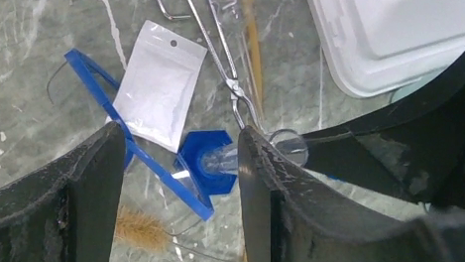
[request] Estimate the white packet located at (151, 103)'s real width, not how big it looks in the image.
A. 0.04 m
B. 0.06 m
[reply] B
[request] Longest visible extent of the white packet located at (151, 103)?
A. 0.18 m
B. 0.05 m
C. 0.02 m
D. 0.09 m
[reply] D
